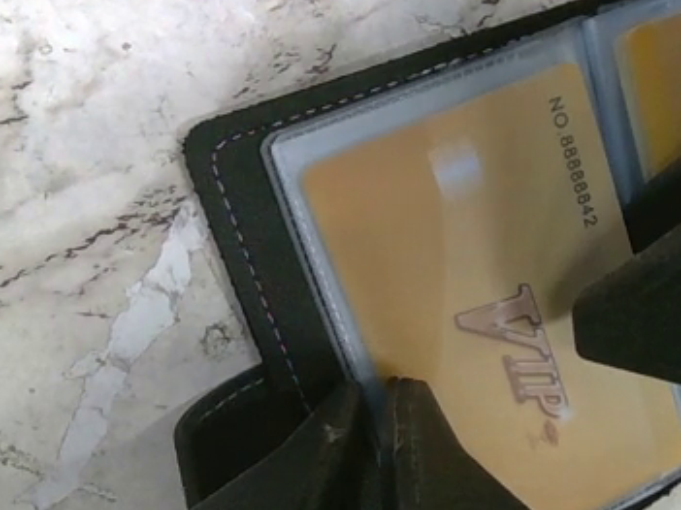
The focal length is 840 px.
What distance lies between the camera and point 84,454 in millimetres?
143

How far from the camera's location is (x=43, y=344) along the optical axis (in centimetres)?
13.8

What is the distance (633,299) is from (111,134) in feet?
0.281

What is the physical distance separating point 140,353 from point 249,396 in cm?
1.9

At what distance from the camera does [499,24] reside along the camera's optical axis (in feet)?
0.504

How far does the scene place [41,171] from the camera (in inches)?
5.31

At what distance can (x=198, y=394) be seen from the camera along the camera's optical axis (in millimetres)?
147

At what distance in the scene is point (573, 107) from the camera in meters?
0.150

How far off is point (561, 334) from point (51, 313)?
0.295 feet

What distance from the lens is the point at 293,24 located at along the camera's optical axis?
14.3 cm

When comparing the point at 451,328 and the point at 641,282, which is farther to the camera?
the point at 451,328

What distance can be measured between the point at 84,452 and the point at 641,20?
12.4 cm

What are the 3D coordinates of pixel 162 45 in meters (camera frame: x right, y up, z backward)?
(-0.028, 0.033, -0.138)

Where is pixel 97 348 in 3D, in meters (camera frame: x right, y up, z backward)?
(-0.039, -0.015, -0.141)

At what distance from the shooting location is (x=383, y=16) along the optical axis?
0.483 ft

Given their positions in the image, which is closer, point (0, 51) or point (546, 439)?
point (0, 51)

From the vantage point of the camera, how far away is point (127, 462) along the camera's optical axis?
0.145 metres

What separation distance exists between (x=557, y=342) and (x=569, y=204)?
26 millimetres

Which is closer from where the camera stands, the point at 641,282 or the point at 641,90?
the point at 641,282

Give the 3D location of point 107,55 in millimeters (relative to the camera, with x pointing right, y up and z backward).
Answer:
(-36, 31, -135)
